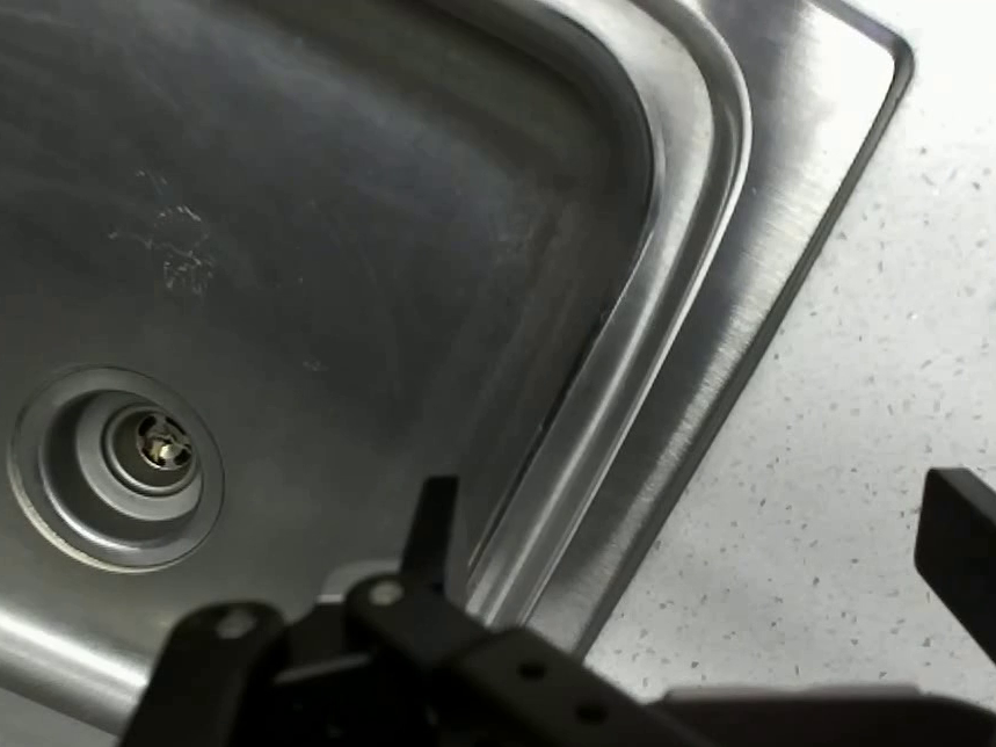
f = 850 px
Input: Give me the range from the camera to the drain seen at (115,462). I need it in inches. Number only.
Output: 18.4
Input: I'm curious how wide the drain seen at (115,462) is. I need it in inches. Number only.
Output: 4.5
